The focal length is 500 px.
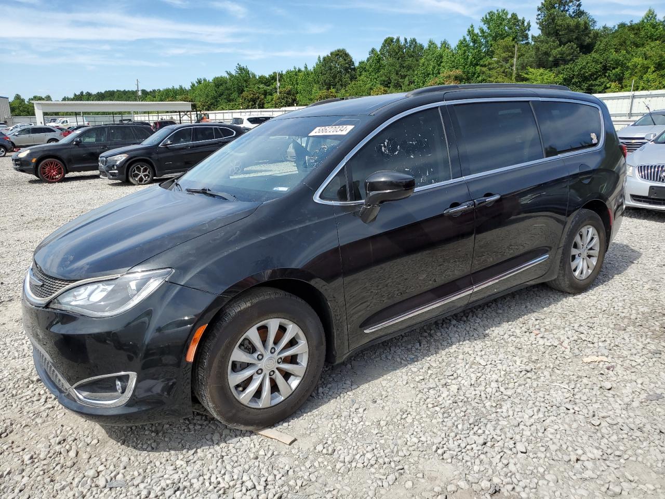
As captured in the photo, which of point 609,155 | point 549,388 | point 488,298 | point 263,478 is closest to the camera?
point 263,478

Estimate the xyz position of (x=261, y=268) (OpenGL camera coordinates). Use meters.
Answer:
(-0.38, -0.11, -2.68)

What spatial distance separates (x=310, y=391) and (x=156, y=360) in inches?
38.6

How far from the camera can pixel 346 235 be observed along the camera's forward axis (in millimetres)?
3010

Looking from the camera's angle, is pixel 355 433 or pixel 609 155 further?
pixel 609 155

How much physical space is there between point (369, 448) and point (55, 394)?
1719 mm

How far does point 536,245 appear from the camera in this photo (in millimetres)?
4172

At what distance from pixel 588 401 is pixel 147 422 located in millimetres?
2604

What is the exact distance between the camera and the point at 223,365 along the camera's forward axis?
2625 mm

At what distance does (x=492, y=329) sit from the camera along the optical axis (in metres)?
4.11

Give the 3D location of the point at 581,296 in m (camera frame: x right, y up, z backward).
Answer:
(2.37, -0.44, -4.73)

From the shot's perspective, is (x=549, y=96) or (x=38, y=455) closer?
(x=38, y=455)

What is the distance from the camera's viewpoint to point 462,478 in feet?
8.18

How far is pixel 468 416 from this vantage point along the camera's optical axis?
2980 mm

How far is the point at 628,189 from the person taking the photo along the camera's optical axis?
26.2ft

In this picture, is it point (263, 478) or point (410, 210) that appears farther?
point (410, 210)

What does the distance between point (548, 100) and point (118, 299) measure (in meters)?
3.87

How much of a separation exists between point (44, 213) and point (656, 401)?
1060 centimetres

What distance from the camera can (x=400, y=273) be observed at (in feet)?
10.8

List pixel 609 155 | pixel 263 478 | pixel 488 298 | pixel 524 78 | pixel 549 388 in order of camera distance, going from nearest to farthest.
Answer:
1. pixel 263 478
2. pixel 549 388
3. pixel 488 298
4. pixel 609 155
5. pixel 524 78

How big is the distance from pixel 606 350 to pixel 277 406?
253cm

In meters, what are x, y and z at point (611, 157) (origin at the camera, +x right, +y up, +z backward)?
(2.67, 0.88, -4.75)

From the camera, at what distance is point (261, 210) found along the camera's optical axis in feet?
9.48
